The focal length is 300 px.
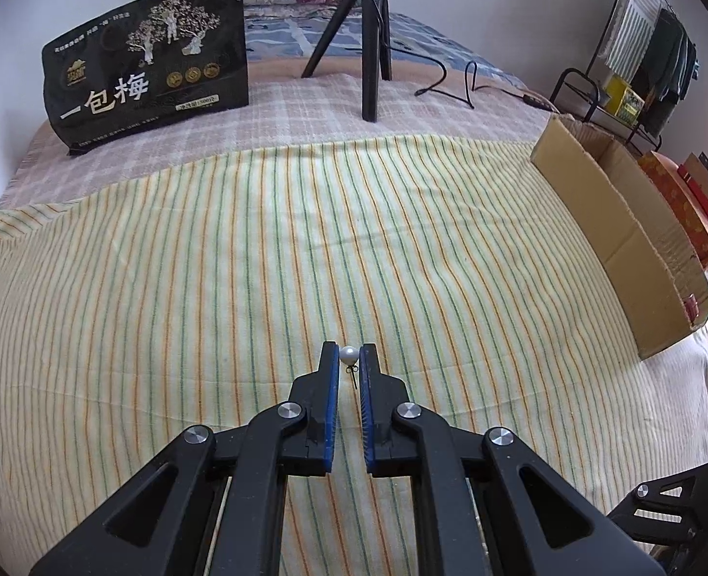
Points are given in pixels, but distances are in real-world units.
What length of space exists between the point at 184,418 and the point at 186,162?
0.20m

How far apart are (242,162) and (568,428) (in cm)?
29.4

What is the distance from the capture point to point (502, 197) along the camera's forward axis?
8.93 inches

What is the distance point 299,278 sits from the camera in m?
0.16

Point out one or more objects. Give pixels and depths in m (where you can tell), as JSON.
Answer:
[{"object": "black tripod", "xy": [370, 46], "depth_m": 0.233}, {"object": "white pearl earring", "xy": [348, 356], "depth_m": 0.124}, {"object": "cable", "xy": [445, 93]}, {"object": "open cardboard box", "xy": [608, 222]}, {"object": "striped cloth", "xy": [248, 270], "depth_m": 0.160}, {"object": "black snack bag", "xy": [151, 61], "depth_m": 0.178}]

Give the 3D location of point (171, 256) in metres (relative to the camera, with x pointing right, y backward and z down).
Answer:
(-0.110, -0.157, -0.018)

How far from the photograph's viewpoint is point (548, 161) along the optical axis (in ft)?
0.81

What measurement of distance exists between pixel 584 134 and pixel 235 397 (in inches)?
17.15

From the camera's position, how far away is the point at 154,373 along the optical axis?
12.2cm

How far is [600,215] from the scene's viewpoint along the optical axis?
0.20 meters

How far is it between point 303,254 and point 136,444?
0.464ft

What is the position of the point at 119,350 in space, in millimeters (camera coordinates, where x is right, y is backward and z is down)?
(-125, -123, 35)

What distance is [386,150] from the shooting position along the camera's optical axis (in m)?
0.23

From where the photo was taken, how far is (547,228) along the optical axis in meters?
0.22

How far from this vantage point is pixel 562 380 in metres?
0.15

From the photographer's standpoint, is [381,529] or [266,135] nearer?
[381,529]

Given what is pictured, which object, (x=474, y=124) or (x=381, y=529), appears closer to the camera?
(x=381, y=529)

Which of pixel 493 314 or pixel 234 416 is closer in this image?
pixel 234 416
